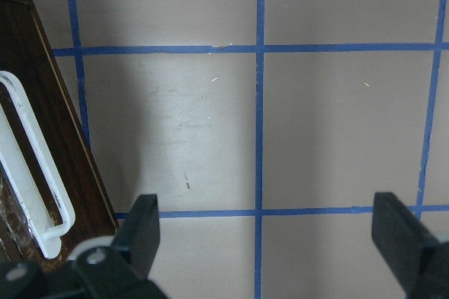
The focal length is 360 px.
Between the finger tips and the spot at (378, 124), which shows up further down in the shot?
the finger tips
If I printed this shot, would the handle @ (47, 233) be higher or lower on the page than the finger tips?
lower
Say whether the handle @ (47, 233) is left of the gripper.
yes
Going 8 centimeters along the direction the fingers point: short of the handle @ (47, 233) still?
yes
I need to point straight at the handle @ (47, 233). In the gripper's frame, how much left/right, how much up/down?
left: 20.0 centimeters, then down: 11.2 centimeters
